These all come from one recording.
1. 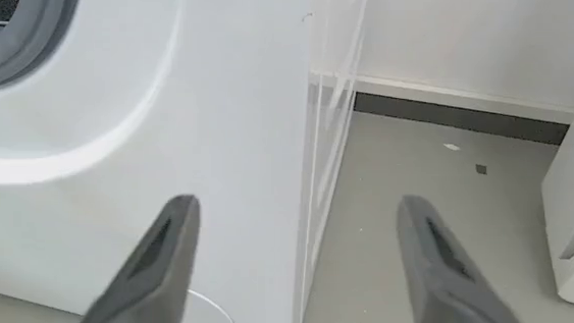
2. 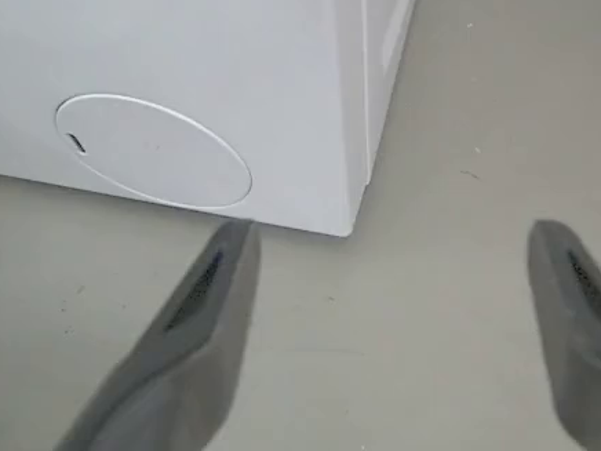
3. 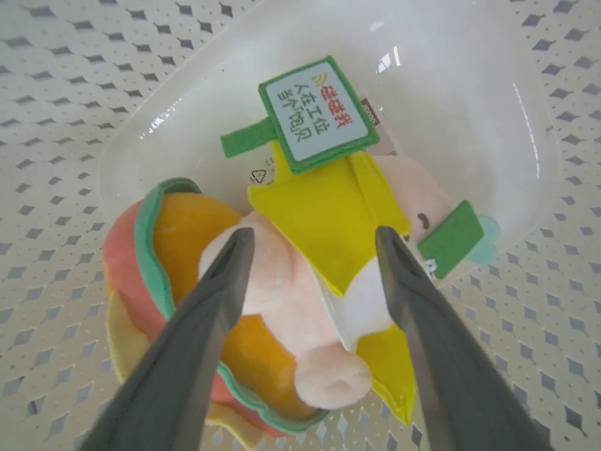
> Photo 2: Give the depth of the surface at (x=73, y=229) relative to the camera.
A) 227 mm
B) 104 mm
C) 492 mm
C
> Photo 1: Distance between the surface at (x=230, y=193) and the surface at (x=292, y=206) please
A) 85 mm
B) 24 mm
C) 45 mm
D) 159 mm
C
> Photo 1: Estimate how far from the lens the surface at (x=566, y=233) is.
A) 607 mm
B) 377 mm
A
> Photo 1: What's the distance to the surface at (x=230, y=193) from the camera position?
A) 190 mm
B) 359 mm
B
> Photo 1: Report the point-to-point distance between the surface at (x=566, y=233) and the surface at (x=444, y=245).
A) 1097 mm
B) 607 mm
B
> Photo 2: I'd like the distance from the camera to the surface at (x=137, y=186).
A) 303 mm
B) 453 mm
B
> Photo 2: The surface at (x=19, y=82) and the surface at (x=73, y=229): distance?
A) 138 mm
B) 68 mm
A
